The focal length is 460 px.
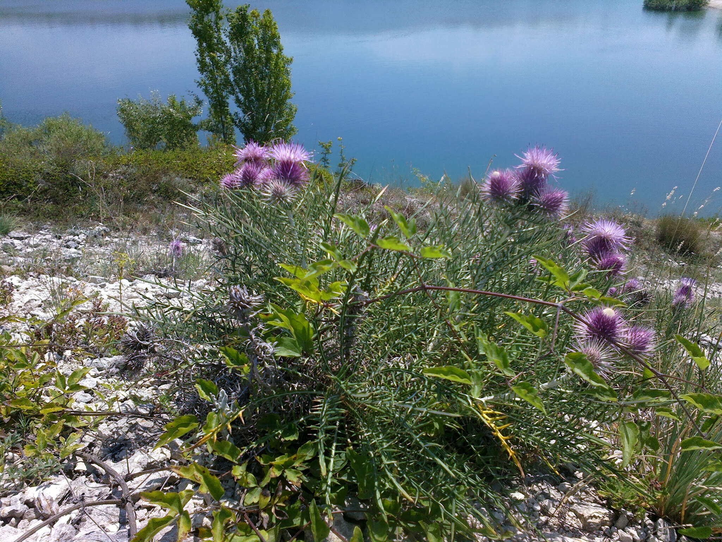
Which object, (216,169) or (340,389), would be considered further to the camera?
(216,169)

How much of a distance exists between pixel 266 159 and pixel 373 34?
53.3 m

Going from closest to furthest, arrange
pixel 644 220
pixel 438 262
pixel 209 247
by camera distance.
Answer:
pixel 438 262 < pixel 209 247 < pixel 644 220

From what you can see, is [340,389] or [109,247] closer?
[340,389]

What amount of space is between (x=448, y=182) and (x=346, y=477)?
1.29m

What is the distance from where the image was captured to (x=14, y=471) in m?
1.47

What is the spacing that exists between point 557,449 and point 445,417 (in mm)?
351

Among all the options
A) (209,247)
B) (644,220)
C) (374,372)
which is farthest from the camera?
(644,220)

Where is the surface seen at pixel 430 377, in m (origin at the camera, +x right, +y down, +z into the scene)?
(0.21, 0.32, 1.38)

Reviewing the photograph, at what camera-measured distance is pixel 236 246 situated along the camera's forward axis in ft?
5.53

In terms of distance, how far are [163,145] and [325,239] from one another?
15149 millimetres

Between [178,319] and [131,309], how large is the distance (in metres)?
0.37

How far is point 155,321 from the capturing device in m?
1.74

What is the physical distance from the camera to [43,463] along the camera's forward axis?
4.88 ft

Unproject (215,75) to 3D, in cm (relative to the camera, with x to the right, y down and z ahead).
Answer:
(-448, -602, 1403)

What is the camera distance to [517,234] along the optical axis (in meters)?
1.62

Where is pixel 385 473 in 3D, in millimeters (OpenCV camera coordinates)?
(71, 584, 1313)

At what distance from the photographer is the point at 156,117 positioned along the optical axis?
14586 millimetres

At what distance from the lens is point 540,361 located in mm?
1426

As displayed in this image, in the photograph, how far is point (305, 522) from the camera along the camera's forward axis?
1305 millimetres

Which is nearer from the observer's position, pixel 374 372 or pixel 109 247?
pixel 374 372

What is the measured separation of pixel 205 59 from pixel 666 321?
48.5ft

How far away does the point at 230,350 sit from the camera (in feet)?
4.41
